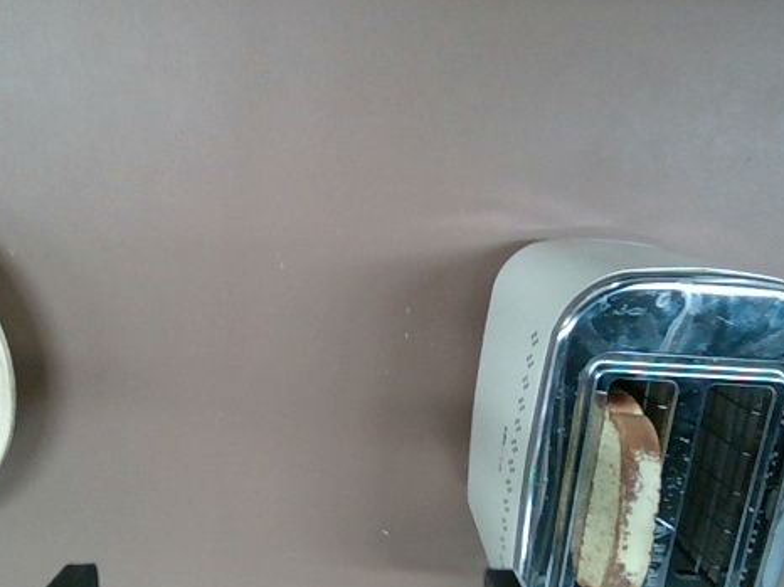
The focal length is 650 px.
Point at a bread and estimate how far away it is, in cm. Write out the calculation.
Location: (614, 518)
Opposite edges: (585, 492), (658, 504)
Apparent size = sqrt((658 - 585)^2 + (504 - 492)^2) = 74 px
Real size ≈ 3.8 cm
Depth = focal length * real size / apparent size = 650 * 3.8 / 74 = 33.4 cm
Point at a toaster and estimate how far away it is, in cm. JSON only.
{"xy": [724, 352], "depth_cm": 33.5}
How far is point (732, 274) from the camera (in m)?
0.334
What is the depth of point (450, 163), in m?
0.487
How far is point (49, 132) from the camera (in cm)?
48.4
